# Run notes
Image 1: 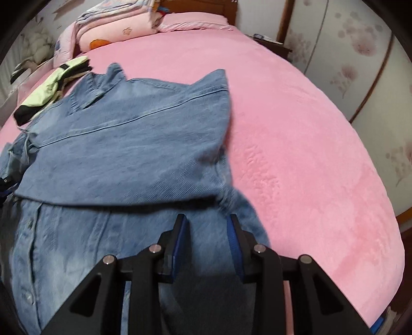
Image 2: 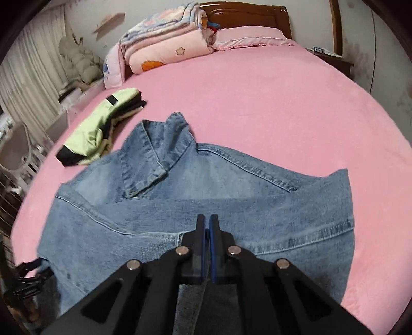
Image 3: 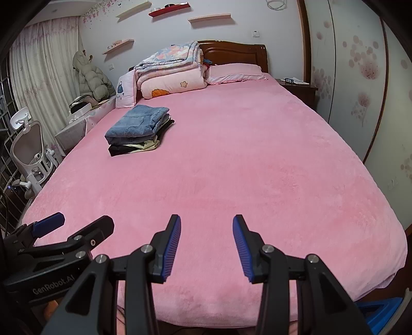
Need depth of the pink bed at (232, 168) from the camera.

roughly 17.6 in

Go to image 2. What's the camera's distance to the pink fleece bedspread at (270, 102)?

roughly 11.8 in

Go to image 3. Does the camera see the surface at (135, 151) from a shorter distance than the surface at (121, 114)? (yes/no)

yes

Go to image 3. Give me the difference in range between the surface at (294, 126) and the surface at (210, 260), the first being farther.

roughly 12.6 in

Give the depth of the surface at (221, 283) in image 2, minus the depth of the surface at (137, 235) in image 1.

-2.1 in

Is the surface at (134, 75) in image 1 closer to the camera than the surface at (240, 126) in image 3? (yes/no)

yes

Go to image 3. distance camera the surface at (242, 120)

roughly 26.8 in

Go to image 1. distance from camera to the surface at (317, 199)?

roughly 5.7 in

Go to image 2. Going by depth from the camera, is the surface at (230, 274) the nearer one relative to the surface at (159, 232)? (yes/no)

yes

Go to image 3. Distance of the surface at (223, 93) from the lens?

roughly 42.1 in

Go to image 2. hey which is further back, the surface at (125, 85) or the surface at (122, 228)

the surface at (125, 85)

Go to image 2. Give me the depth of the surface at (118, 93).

roughly 17.6 in

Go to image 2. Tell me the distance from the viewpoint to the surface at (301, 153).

roughly 8.0 in

